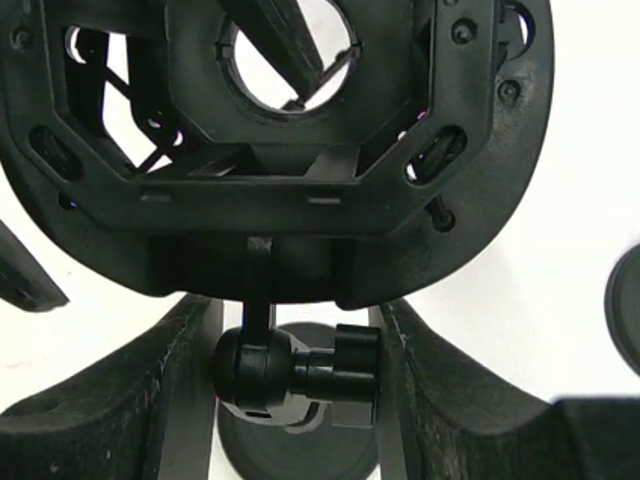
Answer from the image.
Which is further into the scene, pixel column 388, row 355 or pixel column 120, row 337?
pixel column 120, row 337
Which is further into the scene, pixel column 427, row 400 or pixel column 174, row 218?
pixel column 174, row 218
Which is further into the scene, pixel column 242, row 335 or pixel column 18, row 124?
pixel column 242, row 335
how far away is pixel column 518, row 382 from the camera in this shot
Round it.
around 39 cm
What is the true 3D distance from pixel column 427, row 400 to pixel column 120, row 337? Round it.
around 35 cm
